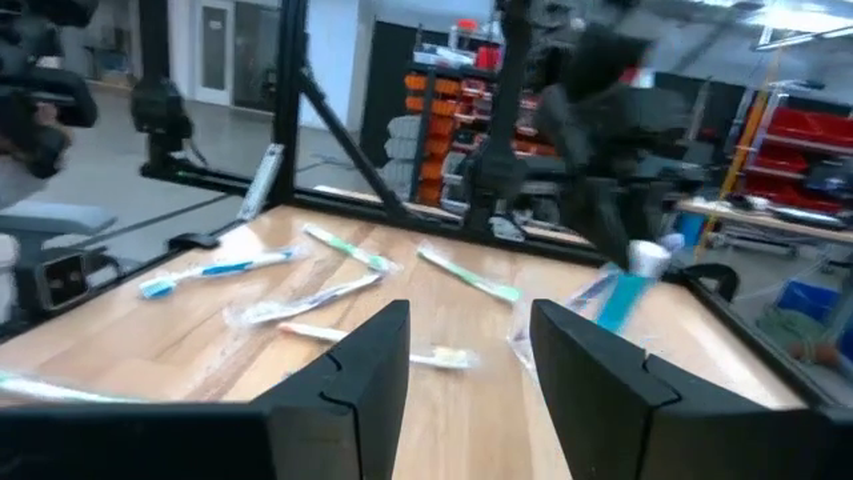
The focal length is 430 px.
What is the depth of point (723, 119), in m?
4.143
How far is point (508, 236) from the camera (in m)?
0.752
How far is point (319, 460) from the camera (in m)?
0.045
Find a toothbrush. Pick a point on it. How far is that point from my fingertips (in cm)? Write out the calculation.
Where the fingertips would meet: pixel (470, 315), depth ≈ 10.9 cm
Toothbrush: pixel (155, 288), depth ≈ 43.0 cm
Forward = object depth - fingertip depth = 43.0 - 10.9 = 32.1 cm
Right of the fingertips ≈ -28.6 cm
Down from the fingertips ≈ 2.8 cm
Total distance = √(forward² + right² + down²) = √(32.1² + (-28.6)² + 2.8²) = 43.1 cm
